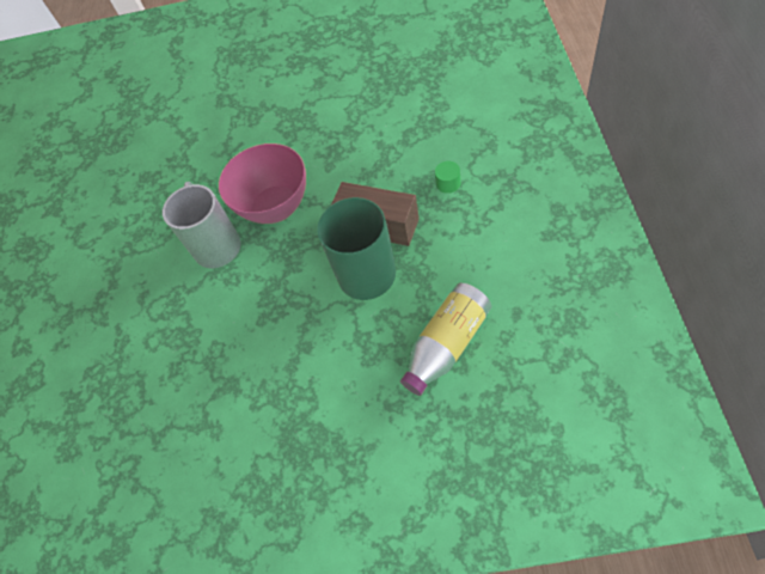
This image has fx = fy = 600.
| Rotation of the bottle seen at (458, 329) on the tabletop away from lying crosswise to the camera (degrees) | 55 |
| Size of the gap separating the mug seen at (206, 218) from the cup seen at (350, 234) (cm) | 15 |
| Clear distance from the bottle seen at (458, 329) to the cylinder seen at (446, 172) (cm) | 17 |
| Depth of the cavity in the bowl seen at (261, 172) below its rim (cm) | 6 |
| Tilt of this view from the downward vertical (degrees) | 30 |
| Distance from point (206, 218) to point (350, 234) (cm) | 19 |
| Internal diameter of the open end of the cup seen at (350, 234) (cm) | 8 |
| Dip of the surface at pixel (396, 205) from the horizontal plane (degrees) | 0 |
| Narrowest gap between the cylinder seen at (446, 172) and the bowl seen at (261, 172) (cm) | 18 |
